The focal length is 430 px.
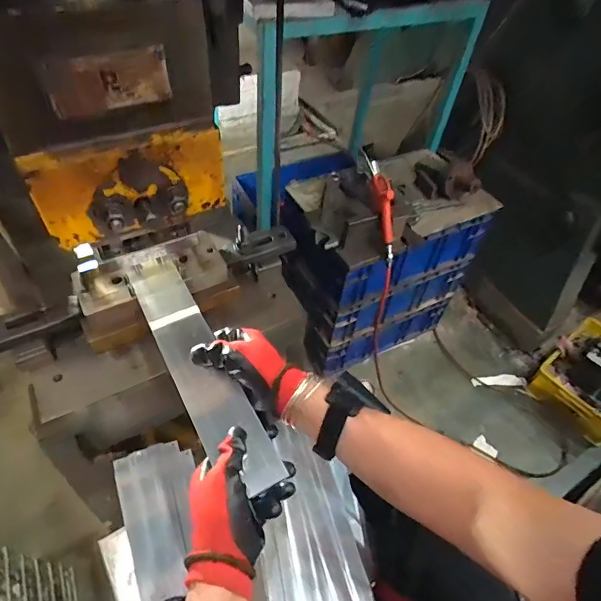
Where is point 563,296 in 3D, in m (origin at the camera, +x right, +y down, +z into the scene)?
(0.868, -0.013, 1.412)

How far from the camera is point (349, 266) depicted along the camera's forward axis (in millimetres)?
944

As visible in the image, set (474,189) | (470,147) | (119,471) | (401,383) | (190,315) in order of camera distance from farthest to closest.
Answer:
(401,383), (470,147), (474,189), (119,471), (190,315)

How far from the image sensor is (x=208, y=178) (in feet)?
1.414

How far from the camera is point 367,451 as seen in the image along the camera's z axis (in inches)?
16.05

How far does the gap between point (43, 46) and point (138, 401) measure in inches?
16.24

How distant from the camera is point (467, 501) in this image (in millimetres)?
354

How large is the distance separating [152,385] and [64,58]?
38.7cm

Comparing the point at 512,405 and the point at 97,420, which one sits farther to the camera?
the point at 512,405

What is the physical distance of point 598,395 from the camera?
1280mm

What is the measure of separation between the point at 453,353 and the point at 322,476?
107.4 centimetres

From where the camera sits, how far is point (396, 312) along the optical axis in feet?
4.303

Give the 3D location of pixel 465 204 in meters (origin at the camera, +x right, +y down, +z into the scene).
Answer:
(0.444, -0.259, 1.156)

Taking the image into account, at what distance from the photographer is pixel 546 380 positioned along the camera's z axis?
1.308 meters

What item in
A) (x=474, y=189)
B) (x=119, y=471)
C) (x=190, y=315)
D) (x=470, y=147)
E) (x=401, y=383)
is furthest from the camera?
(x=401, y=383)

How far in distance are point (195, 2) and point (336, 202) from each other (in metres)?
0.788

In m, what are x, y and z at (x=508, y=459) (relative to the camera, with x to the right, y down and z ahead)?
(0.623, 0.476, 1.284)

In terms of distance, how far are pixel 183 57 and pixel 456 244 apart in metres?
0.958

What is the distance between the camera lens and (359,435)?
0.412 m

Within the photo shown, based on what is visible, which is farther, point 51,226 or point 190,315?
point 190,315

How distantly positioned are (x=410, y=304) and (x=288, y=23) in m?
0.818

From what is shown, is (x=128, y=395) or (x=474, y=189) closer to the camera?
(x=128, y=395)

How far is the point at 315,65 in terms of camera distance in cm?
249.7
